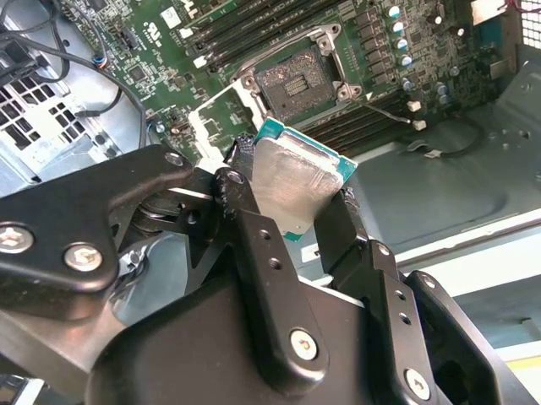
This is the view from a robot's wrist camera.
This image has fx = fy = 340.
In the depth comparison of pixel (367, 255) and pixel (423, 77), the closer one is pixel (367, 255).
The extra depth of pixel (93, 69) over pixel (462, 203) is 0.047m.
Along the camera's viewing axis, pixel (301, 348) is 0.061m out.
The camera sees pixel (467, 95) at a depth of 0.299m.
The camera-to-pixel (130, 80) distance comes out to 0.298m.
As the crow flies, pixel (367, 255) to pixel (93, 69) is 0.282m.
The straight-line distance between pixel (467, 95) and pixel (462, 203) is 0.122m.
